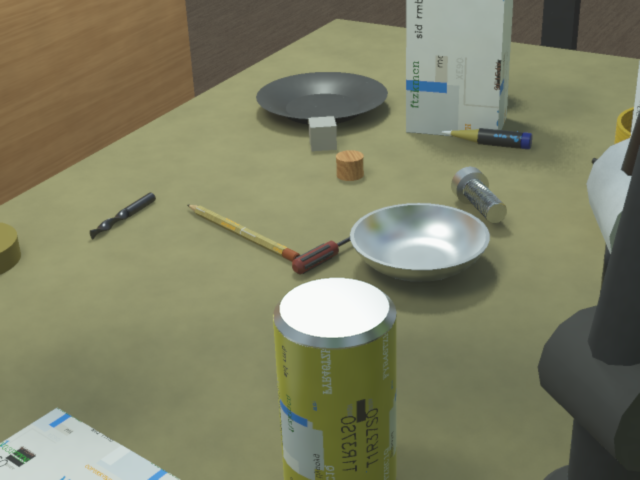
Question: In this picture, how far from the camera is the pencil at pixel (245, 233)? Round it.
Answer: 0.87 m

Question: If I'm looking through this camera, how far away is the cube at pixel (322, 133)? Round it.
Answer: 1.02 m

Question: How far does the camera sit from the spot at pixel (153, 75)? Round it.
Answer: 1.53 m

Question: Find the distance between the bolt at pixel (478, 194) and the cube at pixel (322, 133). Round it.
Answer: 0.20 m

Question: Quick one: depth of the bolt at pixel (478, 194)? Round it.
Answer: 0.88 m

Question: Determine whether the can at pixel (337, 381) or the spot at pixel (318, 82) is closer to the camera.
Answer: the can at pixel (337, 381)

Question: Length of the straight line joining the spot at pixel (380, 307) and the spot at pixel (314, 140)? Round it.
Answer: 0.50 m

